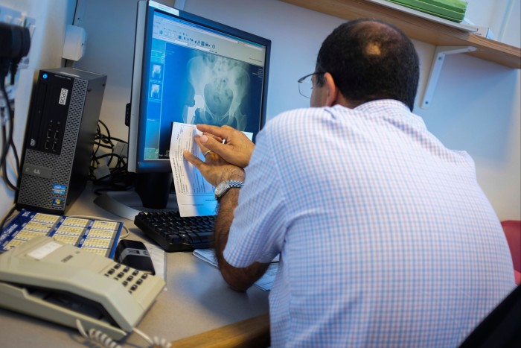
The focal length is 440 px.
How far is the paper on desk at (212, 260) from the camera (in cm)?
93.0
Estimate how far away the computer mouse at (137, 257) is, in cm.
79.5
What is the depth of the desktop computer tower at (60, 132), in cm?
92.7
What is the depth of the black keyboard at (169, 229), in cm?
97.5
